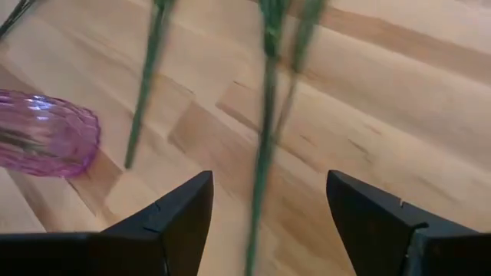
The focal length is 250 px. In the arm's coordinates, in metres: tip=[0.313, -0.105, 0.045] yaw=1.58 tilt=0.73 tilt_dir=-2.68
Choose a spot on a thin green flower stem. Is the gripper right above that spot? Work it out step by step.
Thin green flower stem: at (264, 165)
Where the gripper would land: (298, 191)
Offset right in the picture ≈ -0.022 m
Offset up in the picture ≈ 0.018 m
Picture right, in the arm's axes = (cos(yaw), sin(yaw)) = (cos(1.58), sin(1.58)) = (-0.009, 1.000)
Picture up, in the arm's axes = (-sin(yaw), cos(yaw)) = (-1.000, -0.009)
Move = offset right · picture right + offset up · picture up = -0.022 · (-0.009, 1.000) + 0.018 · (-1.000, -0.009) = (-0.018, -0.022) m
Goal = tip + move = (0.313, -0.105) + (-0.018, -0.022) = (0.295, -0.127) m
Distance to move = √((-0.018)² + (-0.022)²) = 0.028 m
Lined up (within 0.02 m)? 0.028 ≥ 0.02, so no
